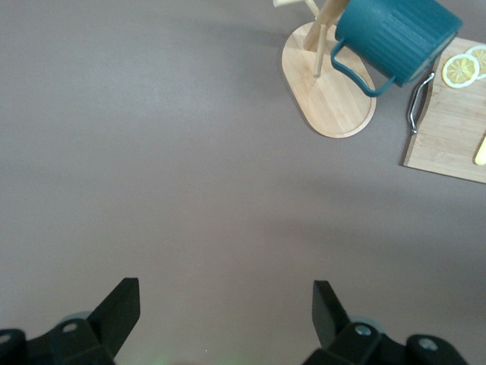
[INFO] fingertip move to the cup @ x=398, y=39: 16 cm to the right, 20 cm up, 14 cm forward
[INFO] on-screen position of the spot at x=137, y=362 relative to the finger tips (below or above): below
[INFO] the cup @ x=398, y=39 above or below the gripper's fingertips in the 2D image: above
